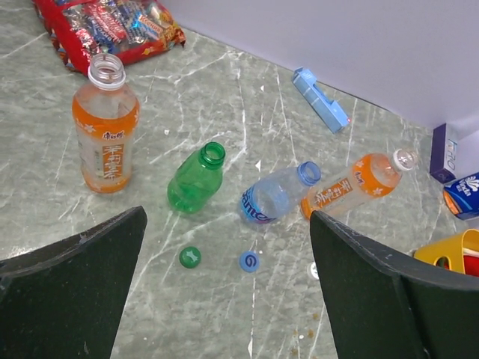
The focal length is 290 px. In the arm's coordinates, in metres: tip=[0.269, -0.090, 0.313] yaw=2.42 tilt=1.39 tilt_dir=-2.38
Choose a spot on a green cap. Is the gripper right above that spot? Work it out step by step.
Green cap: at (190, 256)
Where the gripper would land: (141, 288)
Gap right in the picture ≈ 0.059 m
Gap up in the picture ≈ 0.048 m
Picture right, in the arm's axes = (cos(yaw), sin(yaw)) = (cos(2.42), sin(2.42)) = (-0.751, 0.661)
Picture up, in the arm's axes = (-sin(yaw), cos(yaw)) = (-0.661, -0.751)
Move = gap right × picture right + gap up × picture up = 0.059 × (-0.751, 0.661) + 0.048 × (-0.661, -0.751) = (-0.076, 0.003) m
Target = tip + move = (0.269, -0.090) + (-0.076, 0.003) = (0.193, -0.087) m
Length of the move = √((-0.076)² + 0.003²) = 0.076 m
Lined up (within 0.02 m)? 0.076 ≥ 0.02, so no
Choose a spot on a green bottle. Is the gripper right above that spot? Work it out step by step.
Green bottle: at (197, 181)
Where the gripper would land: (141, 288)
Gap right in the picture ≈ 0.032 m
Gap up in the picture ≈ 0.115 m
Picture right, in the arm's axes = (cos(yaw), sin(yaw)) = (cos(2.42), sin(2.42)) = (-0.751, 0.661)
Picture up, in the arm's axes = (-sin(yaw), cos(yaw)) = (-0.661, -0.751)
Move = gap right × picture right + gap up × picture up = 0.032 × (-0.751, 0.661) + 0.115 × (-0.661, -0.751) = (-0.100, -0.065) m
Target = tip + move = (0.269, -0.090) + (-0.100, -0.065) = (0.169, -0.155) m
Length of the move = √((-0.100)² + (-0.065)²) = 0.119 m
Lined up (within 0.02 m)? 0.119 ≥ 0.02, so no
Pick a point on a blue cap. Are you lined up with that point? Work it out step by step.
Blue cap: at (248, 259)
Where the gripper would land: (141, 288)
Gap right in the picture ≈ 0.154 m
Gap up in the picture ≈ 0.053 m
Picture right, in the arm's axes = (cos(yaw), sin(yaw)) = (cos(2.42), sin(2.42)) = (-0.751, 0.661)
Picture up, in the arm's axes = (-sin(yaw), cos(yaw)) = (-0.661, -0.751)
Move = gap right × picture right + gap up × picture up = 0.154 × (-0.751, 0.661) + 0.053 × (-0.661, -0.751) = (-0.151, 0.062) m
Target = tip + move = (0.269, -0.090) + (-0.151, 0.062) = (0.118, -0.028) m
Length of the move = √((-0.151)² + 0.062²) = 0.163 m
Lined up (within 0.02 m)? 0.163 ≥ 0.02, so no
